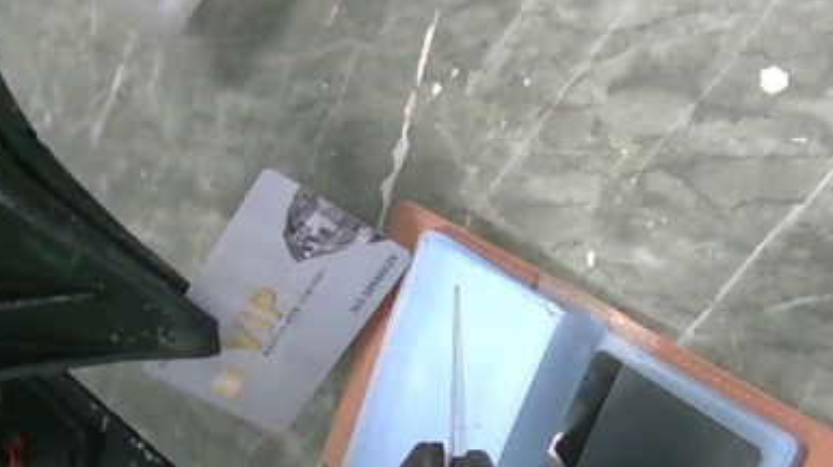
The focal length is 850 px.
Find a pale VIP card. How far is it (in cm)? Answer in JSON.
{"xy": [299, 275], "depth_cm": 27.3}
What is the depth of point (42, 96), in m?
0.436
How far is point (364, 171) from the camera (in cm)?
30.1
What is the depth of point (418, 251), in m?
0.270
